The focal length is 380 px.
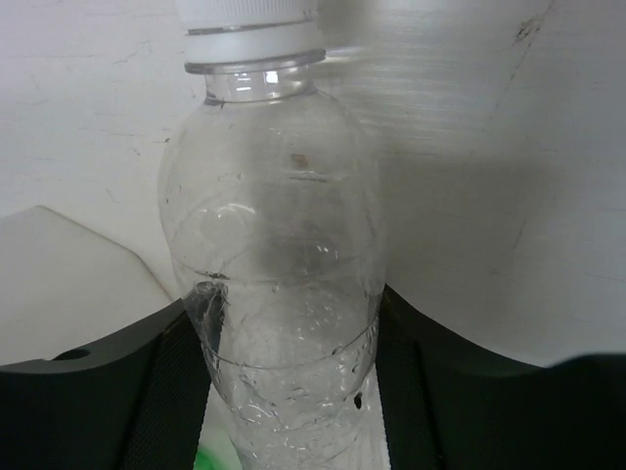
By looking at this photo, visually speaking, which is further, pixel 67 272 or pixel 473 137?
pixel 67 272

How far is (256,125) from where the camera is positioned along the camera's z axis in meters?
0.101

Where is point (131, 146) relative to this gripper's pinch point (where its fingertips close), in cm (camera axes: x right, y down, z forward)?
(-6.8, -5.5, 0.7)

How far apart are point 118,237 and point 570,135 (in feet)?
0.633

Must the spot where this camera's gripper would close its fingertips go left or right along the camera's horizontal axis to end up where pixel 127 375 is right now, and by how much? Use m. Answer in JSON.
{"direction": "left", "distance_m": 0.028}

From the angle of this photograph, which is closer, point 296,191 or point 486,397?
point 486,397

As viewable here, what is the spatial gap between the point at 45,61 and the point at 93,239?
8.4cm

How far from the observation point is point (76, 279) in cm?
17.6

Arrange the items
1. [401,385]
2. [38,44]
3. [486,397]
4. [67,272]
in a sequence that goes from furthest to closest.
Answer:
1. [67,272]
2. [38,44]
3. [401,385]
4. [486,397]

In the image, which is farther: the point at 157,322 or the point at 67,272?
the point at 67,272

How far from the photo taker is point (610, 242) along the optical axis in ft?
0.363

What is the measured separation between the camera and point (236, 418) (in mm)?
121

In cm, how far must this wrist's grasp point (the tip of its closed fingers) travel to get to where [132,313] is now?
8.8

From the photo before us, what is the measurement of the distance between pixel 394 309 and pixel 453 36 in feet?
0.240

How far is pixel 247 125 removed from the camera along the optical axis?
0.101 m

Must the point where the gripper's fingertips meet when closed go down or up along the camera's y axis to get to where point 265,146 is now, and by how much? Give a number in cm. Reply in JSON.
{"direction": "up", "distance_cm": 4.1}

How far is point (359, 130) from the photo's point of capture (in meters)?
0.118

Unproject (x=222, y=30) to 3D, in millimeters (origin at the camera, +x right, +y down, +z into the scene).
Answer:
(-21, -50, 90)

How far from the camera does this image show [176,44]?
12.4 centimetres

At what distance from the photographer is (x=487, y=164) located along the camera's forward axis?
111mm

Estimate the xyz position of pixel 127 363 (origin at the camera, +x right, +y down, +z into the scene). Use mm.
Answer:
(-35, 23, 71)

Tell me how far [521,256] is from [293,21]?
9.8 centimetres

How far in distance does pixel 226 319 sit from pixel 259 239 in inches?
0.98

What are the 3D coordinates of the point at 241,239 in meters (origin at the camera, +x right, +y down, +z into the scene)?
(-0.019, 0.000, 0.100)

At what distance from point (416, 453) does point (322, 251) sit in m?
0.053

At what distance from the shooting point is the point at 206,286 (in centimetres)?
10.6

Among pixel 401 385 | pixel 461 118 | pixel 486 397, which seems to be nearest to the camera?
pixel 486 397
